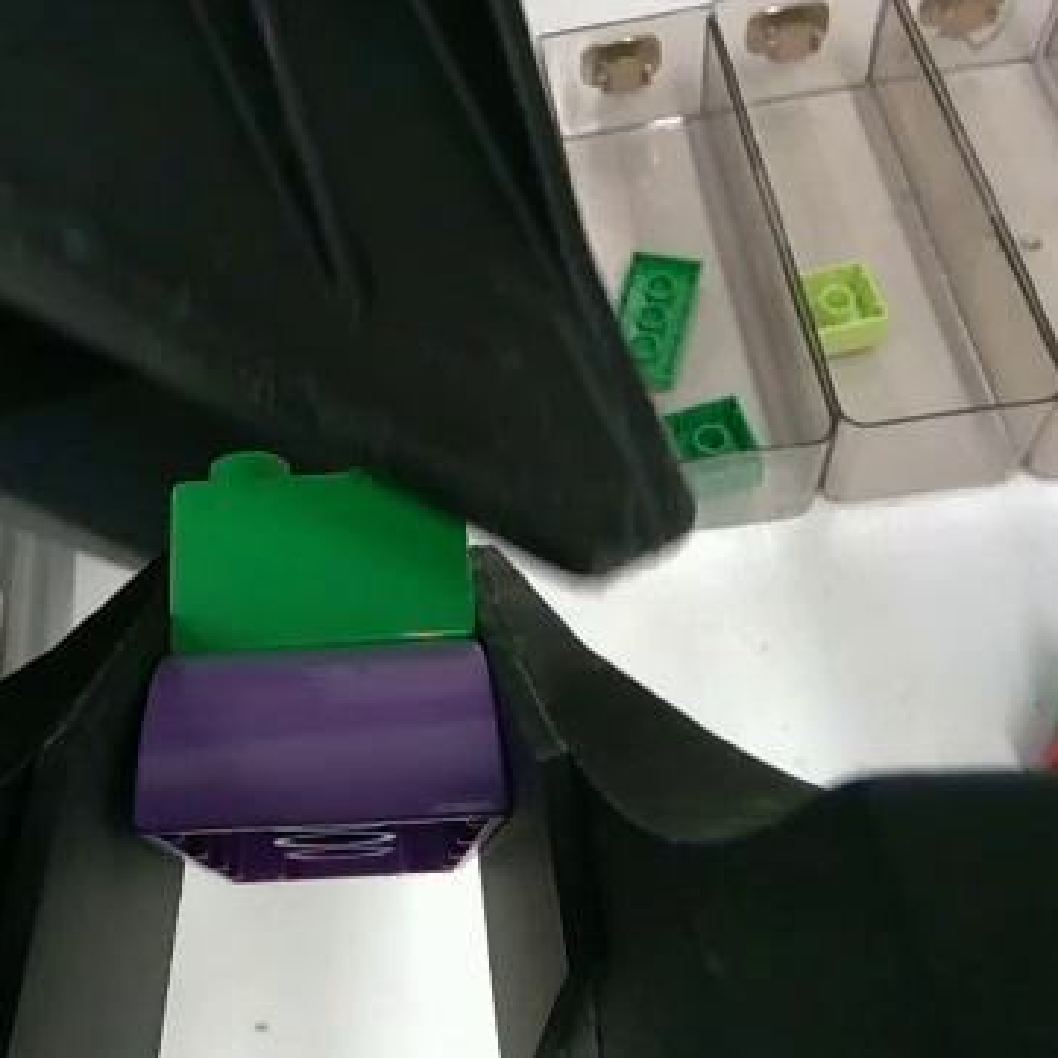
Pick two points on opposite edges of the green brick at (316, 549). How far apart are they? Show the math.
Physical span ≈ 3.2 cm
Opposite edges: (168, 554), (467, 545)
Span in pixels = √((467 - 168)² + (554 - 545)²) = 299 px
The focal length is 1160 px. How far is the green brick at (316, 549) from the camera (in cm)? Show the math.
Distance from the camera = focal length · physical span / span in pixels = 1160 · 3.2 / 299 = 12.4 cm
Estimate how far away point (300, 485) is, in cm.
12.5
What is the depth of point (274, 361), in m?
0.097
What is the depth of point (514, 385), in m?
0.105
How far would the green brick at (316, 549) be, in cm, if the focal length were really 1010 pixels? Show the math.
Distance from the camera = focal length · physical span / span in pixels = 1010 · 3.2 / 299 = 10.8 cm
